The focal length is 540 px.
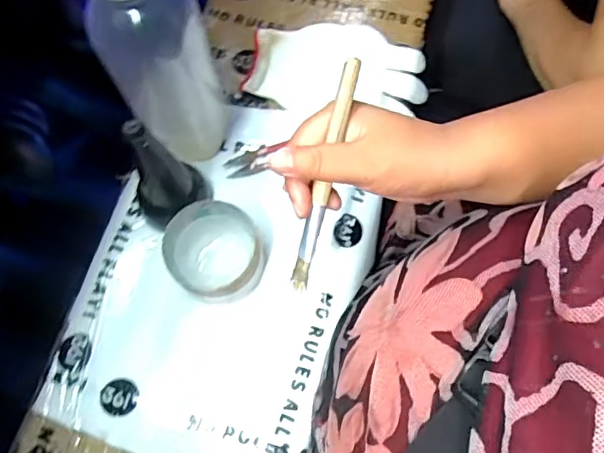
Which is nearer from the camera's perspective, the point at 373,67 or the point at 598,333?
the point at 598,333

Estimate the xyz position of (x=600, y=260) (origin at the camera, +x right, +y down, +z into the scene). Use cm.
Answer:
(12.1, 1.4, 21.0)

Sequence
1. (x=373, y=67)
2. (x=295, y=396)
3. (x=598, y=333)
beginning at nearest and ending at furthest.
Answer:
(x=598, y=333)
(x=295, y=396)
(x=373, y=67)

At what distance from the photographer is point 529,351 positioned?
8.97 inches

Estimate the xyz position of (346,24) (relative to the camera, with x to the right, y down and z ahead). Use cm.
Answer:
(5.1, -23.0, 61.0)

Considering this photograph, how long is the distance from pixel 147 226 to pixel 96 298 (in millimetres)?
80

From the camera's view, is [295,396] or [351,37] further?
[351,37]

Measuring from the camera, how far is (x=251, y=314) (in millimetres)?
500

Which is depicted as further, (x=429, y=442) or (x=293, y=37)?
(x=293, y=37)

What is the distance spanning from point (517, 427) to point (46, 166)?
1.762 ft

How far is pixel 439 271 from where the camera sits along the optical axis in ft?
1.12

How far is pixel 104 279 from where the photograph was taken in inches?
20.33

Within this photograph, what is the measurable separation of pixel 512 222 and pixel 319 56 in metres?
0.32

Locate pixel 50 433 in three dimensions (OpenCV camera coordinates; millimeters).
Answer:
(-217, 180, 483)

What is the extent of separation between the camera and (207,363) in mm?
493

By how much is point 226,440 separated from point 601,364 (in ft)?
1.17

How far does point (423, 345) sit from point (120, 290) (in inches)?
12.26

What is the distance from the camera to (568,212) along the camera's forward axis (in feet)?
0.80

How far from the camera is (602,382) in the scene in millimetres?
186

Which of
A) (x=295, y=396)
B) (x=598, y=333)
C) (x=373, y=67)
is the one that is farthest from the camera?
(x=373, y=67)

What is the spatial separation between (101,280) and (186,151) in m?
0.15

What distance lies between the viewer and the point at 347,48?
589 millimetres

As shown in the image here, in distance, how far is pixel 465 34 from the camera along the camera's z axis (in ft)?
2.58
